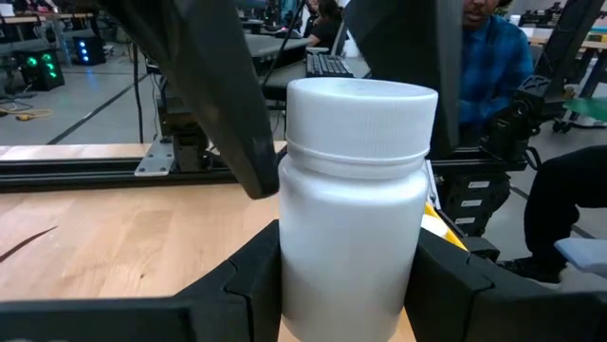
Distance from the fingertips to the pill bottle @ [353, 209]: 5 cm.
